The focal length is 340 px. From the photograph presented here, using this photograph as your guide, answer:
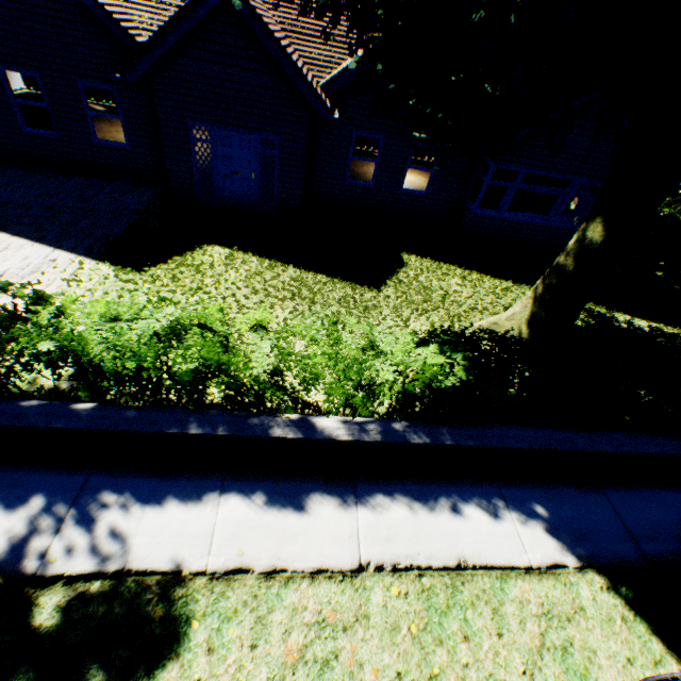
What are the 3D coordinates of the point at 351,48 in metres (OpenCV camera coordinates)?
(0.13, -3.27, 3.81)

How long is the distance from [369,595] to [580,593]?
8.81 ft

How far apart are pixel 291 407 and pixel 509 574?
11.3ft

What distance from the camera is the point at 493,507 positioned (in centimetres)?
488

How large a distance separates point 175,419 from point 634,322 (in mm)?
11947

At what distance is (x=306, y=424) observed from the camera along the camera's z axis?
451 cm

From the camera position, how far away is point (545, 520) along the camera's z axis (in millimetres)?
4855

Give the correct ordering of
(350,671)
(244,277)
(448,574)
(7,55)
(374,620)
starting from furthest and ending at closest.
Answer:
1. (7,55)
2. (244,277)
3. (448,574)
4. (374,620)
5. (350,671)

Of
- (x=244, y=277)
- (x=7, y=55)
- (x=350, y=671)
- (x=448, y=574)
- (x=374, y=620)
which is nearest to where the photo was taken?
(x=350, y=671)

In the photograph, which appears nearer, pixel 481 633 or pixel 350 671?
pixel 350 671

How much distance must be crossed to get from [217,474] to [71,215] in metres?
8.81

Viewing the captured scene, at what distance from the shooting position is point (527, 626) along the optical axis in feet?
12.7

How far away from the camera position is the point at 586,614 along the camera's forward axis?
13.3ft

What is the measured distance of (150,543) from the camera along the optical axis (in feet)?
12.7

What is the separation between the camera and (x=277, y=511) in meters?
4.36

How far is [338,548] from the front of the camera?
4156 mm

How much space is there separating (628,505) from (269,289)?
7.72 m

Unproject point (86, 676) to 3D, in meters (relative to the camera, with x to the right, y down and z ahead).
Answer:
(-2.28, 3.01, 3.05)

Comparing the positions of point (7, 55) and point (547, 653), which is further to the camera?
point (7, 55)

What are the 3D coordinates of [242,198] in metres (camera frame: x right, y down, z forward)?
(-3.19, -4.61, 11.05)

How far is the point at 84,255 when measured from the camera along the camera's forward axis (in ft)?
25.8

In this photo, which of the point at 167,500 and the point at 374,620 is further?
the point at 167,500

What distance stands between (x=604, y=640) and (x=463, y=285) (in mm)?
7730
